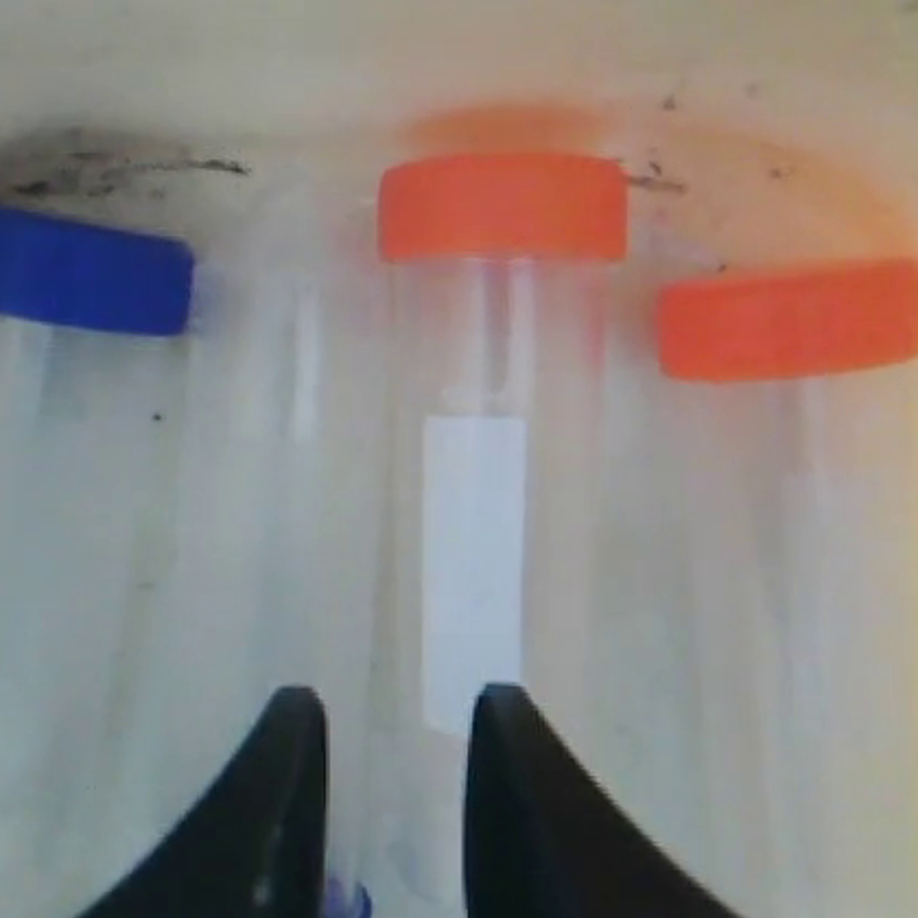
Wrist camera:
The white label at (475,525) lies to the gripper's right.
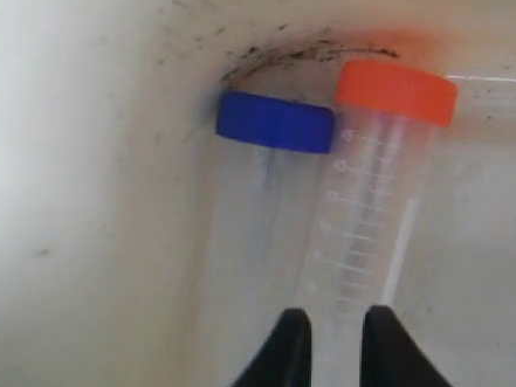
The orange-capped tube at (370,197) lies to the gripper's right.
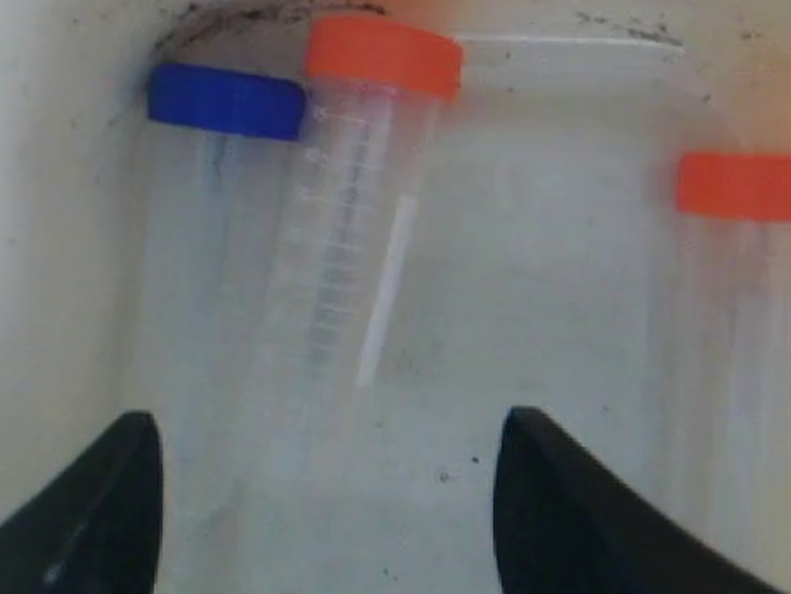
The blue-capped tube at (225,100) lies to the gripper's left.
